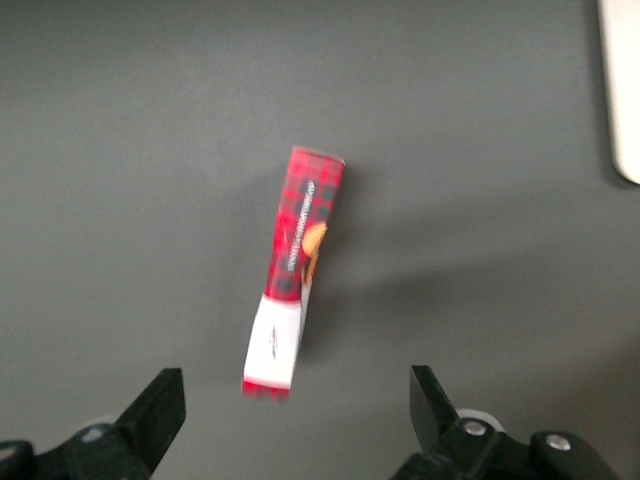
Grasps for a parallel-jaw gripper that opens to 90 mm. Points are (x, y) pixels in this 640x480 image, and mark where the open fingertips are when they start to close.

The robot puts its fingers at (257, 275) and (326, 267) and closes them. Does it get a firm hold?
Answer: Yes

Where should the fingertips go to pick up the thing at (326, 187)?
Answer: [[258, 266], [322, 281]]

